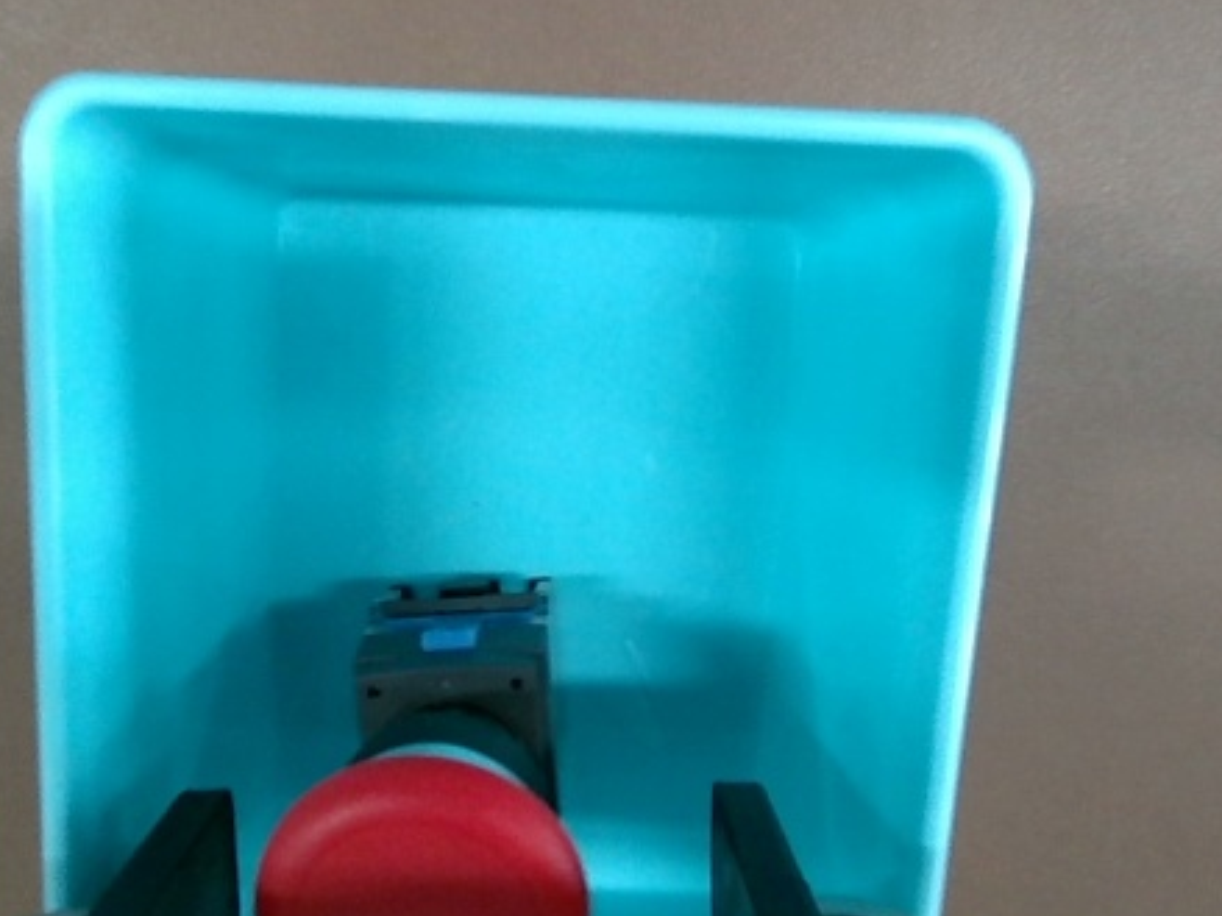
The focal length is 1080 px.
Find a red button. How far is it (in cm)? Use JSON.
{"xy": [418, 883], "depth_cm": 12.0}
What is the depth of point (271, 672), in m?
0.194
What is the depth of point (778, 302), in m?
0.184
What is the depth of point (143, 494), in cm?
14.2
